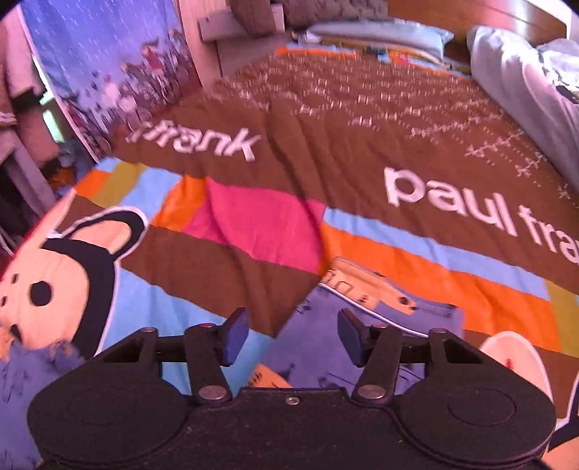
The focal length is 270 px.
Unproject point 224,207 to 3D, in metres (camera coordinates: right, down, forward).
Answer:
(-0.072, -0.044, 0.276)

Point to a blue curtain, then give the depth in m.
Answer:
(108, 72), 0.557 m

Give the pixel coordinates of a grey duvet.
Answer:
(524, 72)

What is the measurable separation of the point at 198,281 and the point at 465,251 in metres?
0.253

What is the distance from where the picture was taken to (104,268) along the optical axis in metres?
0.223

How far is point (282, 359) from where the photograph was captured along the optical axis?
0.172 m

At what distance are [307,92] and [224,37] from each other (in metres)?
0.843

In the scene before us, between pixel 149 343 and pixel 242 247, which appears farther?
pixel 242 247

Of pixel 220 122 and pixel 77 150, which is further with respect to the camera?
pixel 77 150

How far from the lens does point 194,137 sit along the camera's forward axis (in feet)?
1.218

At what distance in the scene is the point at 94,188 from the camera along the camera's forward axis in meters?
0.301

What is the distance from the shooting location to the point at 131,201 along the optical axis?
0.951 feet

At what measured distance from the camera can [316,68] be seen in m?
0.619

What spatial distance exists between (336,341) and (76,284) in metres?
0.251

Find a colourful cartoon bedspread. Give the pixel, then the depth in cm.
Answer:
(325, 144), 34.8 cm

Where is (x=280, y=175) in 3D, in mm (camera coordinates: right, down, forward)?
(-14, -86, 306)

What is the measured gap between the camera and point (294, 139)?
0.356 m

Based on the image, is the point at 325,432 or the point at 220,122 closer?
the point at 325,432

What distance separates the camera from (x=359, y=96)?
0.474 m

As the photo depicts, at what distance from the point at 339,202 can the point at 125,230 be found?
0.238m
